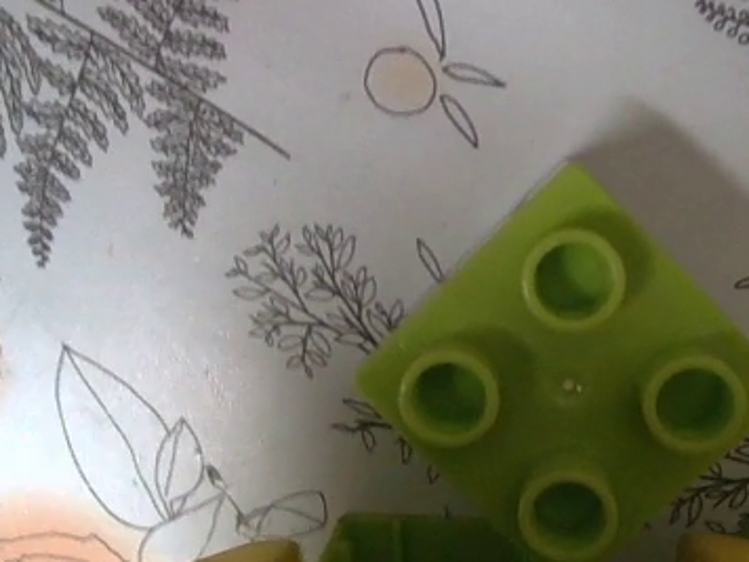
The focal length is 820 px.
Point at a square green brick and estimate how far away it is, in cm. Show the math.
Position in the image: (567, 377)
Edge pixels: (463, 492), (683, 271)
Apparent span = sqrt((683 - 463)^2 + (492 - 271)^2) = 312 px
True span ≈ 3.0 cm
Depth = focal length * true span / apparent span = 820 * 3.0 / 312 = 7.9 cm
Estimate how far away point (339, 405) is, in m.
0.10
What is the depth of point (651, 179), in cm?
9.6
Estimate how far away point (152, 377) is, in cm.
10.4
